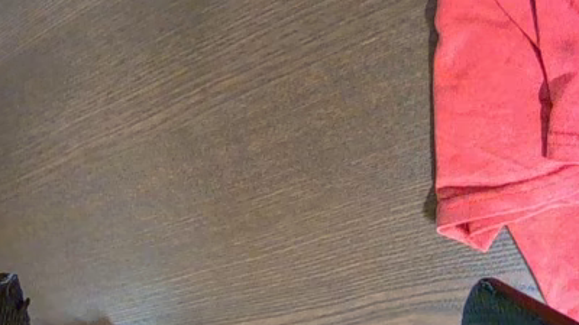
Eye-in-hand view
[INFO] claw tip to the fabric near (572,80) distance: 0.218m
